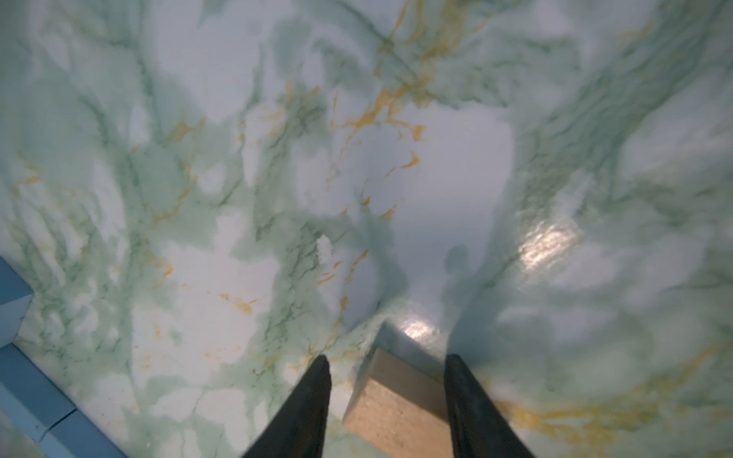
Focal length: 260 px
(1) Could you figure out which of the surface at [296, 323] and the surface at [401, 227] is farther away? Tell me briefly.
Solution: The surface at [296, 323].
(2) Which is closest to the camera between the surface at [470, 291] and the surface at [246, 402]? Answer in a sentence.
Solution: Pretty sure it's the surface at [470, 291].
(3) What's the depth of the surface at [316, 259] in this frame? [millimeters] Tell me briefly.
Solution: Estimated at 100 mm.
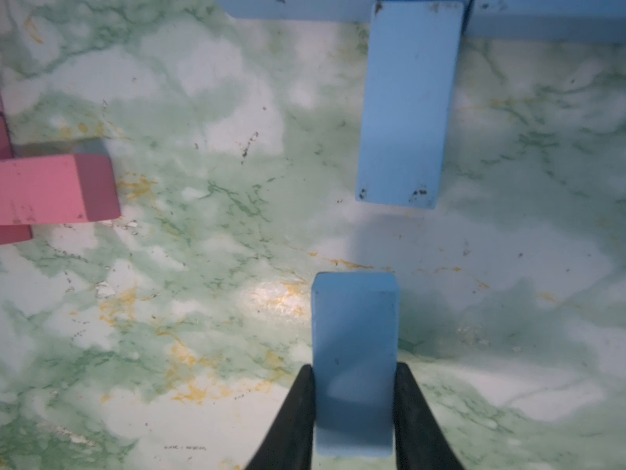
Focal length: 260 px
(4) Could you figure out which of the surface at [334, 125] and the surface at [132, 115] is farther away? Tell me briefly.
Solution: The surface at [132, 115].
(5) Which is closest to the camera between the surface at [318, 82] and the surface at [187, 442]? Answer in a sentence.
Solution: Pretty sure it's the surface at [318, 82].
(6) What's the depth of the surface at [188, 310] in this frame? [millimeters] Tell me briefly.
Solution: Estimated at 144 mm.
